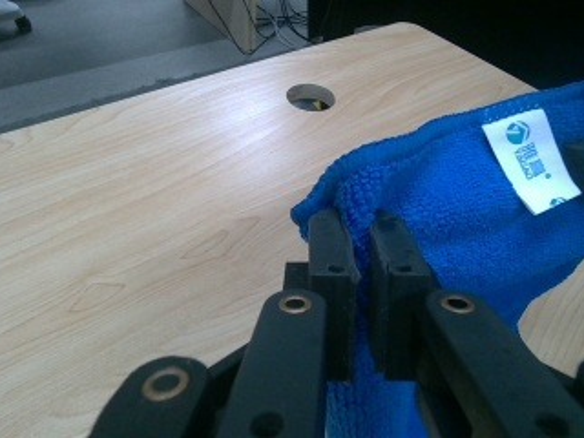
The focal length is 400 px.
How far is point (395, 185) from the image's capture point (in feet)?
0.325

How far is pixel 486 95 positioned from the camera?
1.421 feet

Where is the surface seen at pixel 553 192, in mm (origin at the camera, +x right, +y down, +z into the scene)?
(89, -9, 129)

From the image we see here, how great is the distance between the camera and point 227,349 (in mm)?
225

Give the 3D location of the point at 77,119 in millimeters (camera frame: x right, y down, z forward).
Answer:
(-184, -85, 348)

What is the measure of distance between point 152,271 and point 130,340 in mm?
46

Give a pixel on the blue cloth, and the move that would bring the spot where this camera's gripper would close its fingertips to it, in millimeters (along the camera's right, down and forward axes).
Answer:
[455,192], offset (31, -15, -3)

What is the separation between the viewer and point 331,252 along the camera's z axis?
0.267 feet

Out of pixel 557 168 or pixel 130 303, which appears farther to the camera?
pixel 130 303

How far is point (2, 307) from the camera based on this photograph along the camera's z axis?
0.763ft

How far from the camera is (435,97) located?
420 mm

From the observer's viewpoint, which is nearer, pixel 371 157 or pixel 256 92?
pixel 371 157

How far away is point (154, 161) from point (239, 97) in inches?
4.55

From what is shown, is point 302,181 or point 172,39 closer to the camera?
point 302,181

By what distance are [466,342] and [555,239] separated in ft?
0.345

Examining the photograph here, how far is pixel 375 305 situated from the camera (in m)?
0.084

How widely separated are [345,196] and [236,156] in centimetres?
24.9

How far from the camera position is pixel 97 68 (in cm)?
142.7
